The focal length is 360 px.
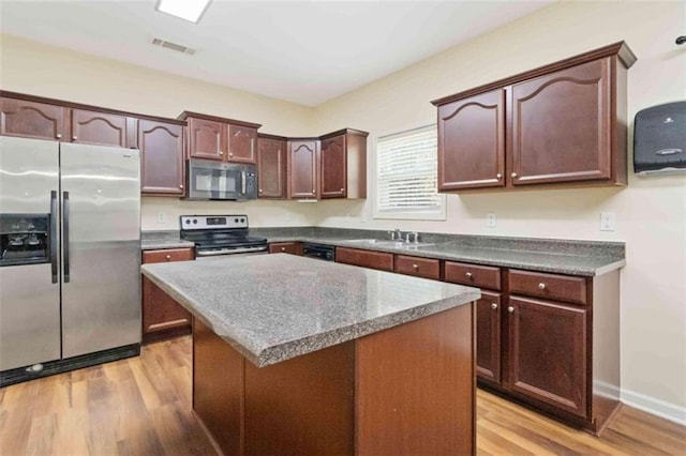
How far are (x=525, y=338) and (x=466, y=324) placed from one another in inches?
41.9

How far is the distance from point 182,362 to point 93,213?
1399 mm

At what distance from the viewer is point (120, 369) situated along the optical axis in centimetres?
282

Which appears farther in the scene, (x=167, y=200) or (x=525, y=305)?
(x=167, y=200)

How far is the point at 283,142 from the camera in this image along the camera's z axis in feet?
15.0

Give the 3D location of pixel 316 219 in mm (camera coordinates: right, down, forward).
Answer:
(-380, -116, 5195)

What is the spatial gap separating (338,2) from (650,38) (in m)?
2.05

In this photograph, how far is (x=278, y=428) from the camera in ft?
4.21

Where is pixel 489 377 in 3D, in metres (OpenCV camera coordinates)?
(0.96, 0.98, 2.36)

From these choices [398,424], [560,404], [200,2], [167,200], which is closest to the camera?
[398,424]

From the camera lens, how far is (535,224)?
2.75 metres

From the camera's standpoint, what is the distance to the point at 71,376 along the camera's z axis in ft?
8.91

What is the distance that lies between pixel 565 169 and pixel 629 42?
36.8 inches

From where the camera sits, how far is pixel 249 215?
15.1 ft

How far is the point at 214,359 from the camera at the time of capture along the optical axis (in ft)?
5.81

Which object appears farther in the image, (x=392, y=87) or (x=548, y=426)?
(x=392, y=87)

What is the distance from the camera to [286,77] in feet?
13.5

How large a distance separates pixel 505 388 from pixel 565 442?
0.42 metres

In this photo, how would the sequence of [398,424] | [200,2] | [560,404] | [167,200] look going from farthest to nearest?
1. [167,200]
2. [200,2]
3. [560,404]
4. [398,424]

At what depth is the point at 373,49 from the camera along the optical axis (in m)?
3.42

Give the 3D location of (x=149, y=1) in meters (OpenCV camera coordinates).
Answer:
(-1.44, -1.68, 2.66)

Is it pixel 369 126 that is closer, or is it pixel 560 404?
pixel 560 404

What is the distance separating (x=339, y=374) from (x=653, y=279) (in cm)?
225
